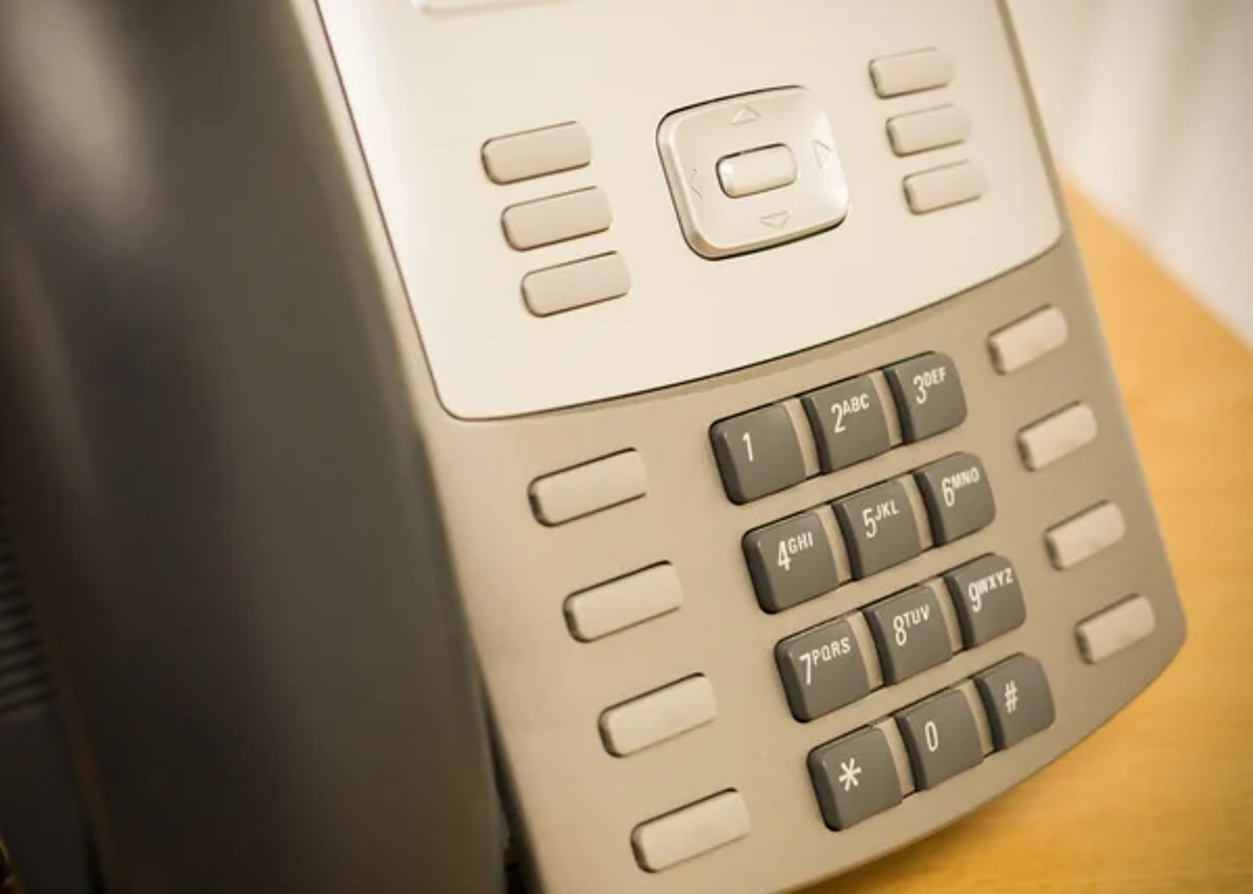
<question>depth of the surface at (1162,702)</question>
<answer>Approximately 13.5 in.</answer>
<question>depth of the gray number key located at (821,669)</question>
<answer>Approximately 11.3 in.</answer>
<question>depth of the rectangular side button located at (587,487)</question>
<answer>Approximately 11.0 in.</answer>
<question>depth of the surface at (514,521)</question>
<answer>Approximately 10.8 in.</answer>
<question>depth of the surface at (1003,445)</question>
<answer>Approximately 12.4 in.</answer>
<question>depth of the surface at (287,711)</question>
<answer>Approximately 9.6 in.</answer>
